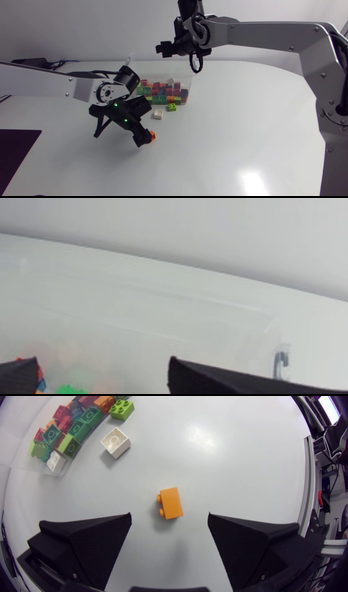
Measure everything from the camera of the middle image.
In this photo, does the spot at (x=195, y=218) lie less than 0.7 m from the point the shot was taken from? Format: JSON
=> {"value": true}
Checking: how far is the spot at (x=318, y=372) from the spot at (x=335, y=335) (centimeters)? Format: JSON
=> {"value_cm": 8.4}
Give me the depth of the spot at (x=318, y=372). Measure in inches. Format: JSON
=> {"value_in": 15.2}
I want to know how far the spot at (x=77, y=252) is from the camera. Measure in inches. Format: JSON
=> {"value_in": 21.0}
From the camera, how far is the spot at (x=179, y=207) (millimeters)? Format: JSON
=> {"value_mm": 471}
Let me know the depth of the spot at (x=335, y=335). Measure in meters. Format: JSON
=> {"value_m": 0.437}
